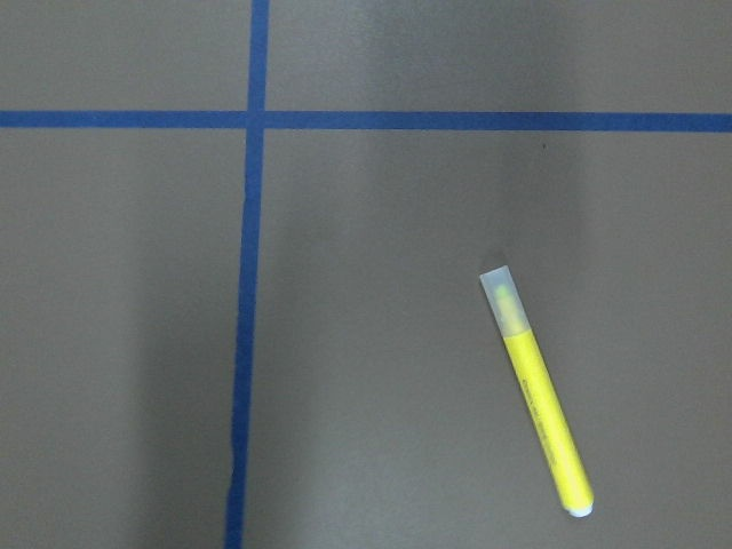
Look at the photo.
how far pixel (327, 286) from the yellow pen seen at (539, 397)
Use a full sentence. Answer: The segment joining pixel (327, 286) and the yellow pen seen at (539, 397) has a length of 12.8 cm.
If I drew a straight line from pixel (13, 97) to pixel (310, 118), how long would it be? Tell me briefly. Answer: distance from pixel (13, 97) to pixel (310, 118) is roughly 17.5 cm
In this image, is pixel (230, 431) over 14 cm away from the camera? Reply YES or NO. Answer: YES
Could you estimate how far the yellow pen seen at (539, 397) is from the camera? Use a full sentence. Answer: The yellow pen seen at (539, 397) has a depth from the camera of 27.9 cm.
